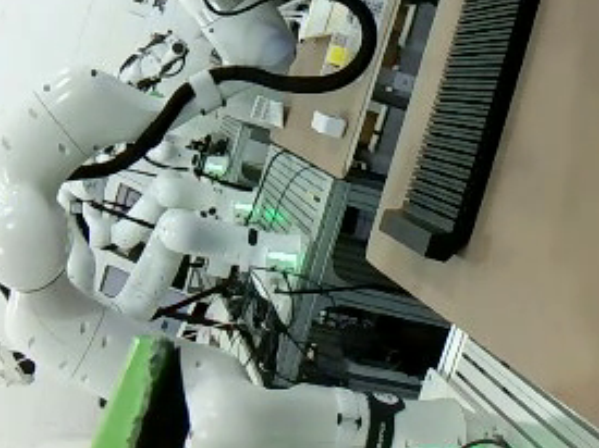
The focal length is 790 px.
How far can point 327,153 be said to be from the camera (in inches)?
86.45

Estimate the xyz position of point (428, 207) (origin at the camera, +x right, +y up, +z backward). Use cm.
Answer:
(15.9, 1.9, -96.6)

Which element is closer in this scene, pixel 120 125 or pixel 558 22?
pixel 558 22

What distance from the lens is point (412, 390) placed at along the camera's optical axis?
8.271 feet

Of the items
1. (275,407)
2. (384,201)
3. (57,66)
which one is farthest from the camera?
(57,66)

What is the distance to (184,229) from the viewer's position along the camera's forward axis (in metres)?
2.06

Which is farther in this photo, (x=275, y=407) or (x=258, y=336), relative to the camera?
(x=258, y=336)

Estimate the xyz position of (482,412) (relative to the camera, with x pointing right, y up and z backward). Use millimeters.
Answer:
(250, -267, -1057)

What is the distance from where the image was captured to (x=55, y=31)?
5.03 meters

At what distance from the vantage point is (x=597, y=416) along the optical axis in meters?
0.60

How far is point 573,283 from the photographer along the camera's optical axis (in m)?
0.68

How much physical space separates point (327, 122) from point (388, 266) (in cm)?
107.4

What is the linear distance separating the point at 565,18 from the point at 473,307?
33.3 cm

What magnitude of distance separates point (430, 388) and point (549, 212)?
1.661ft

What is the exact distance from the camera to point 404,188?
1.10 metres

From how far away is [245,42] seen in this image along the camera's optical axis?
0.93m

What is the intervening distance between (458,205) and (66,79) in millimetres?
478

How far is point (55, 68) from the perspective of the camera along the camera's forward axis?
16.690 feet

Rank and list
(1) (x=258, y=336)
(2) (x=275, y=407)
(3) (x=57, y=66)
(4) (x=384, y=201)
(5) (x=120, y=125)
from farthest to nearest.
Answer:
(3) (x=57, y=66), (1) (x=258, y=336), (4) (x=384, y=201), (2) (x=275, y=407), (5) (x=120, y=125)

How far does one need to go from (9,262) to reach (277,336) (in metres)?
1.39

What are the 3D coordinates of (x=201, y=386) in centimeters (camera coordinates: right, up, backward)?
(-12.7, -21.0, -99.4)

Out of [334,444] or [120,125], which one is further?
[334,444]

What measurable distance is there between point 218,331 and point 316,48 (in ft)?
3.49
